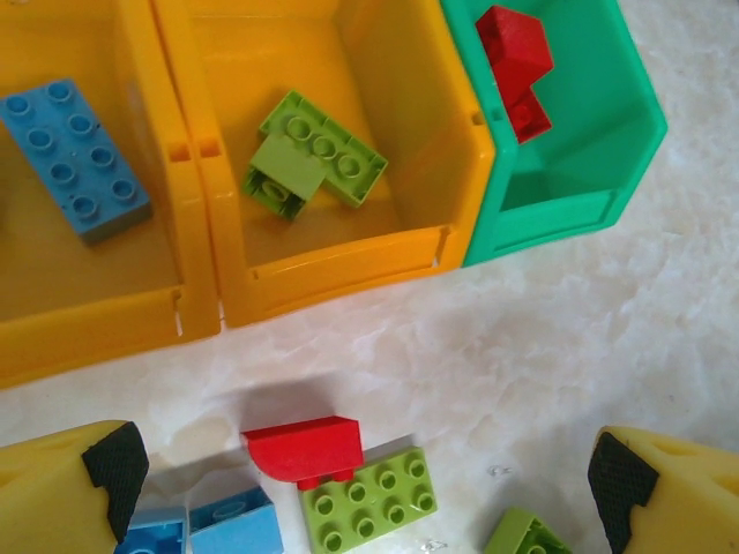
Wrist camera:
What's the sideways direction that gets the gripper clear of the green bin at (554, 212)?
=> left
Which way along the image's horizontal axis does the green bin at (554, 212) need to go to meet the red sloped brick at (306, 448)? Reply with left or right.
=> left
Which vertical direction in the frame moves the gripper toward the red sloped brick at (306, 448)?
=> down
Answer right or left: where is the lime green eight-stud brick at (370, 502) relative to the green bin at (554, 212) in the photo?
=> left
